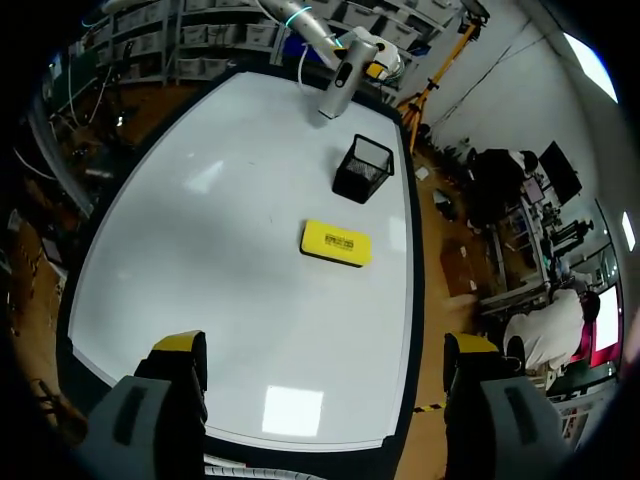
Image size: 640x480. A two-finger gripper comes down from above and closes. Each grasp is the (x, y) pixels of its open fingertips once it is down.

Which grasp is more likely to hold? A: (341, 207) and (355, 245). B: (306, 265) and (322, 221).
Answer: B

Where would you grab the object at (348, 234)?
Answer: [[342, 274], [348, 228]]

